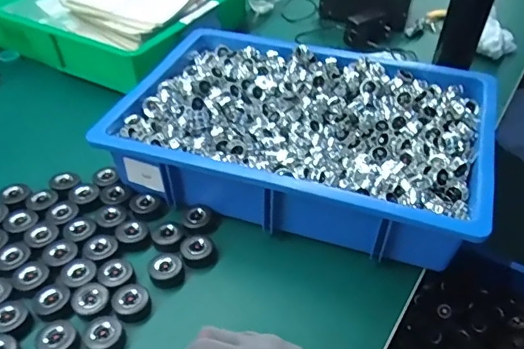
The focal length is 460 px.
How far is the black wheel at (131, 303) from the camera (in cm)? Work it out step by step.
Endpoints: (111, 303), (151, 303)
Physical size ≈ 4.1 cm
Apparent size = 151 − 111 = 40 px
Depth = focal length × physical size ÷ apparent size = 460 × 4.1 ÷ 40 = 47.1 cm
